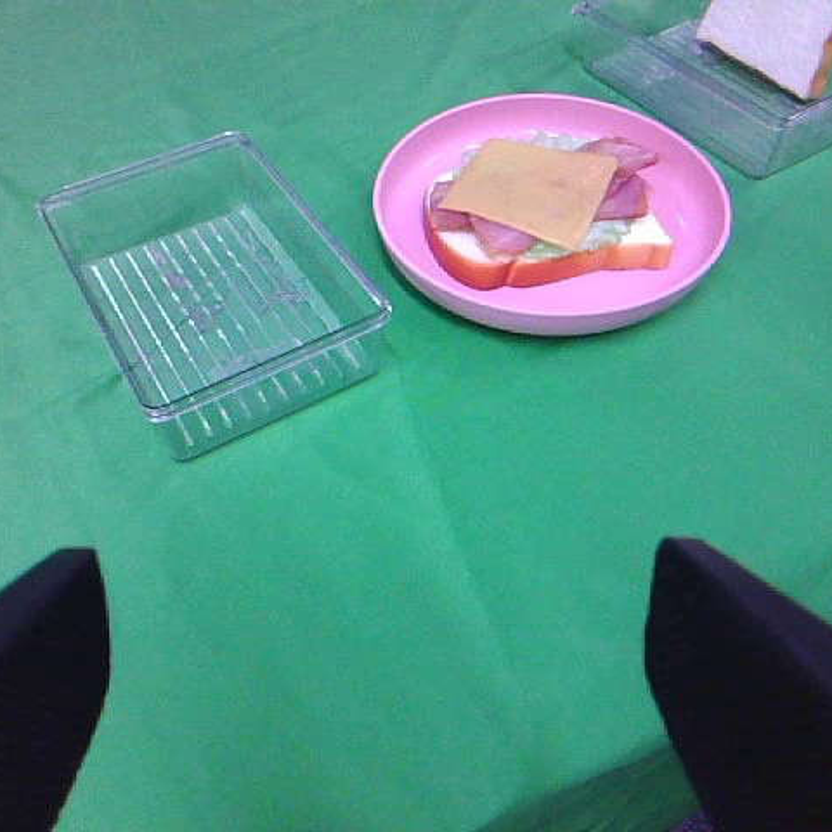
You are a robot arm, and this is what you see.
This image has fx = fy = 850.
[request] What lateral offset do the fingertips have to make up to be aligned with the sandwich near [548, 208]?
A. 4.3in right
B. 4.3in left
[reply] A
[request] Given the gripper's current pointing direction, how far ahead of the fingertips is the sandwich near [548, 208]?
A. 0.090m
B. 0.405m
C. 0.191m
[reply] B
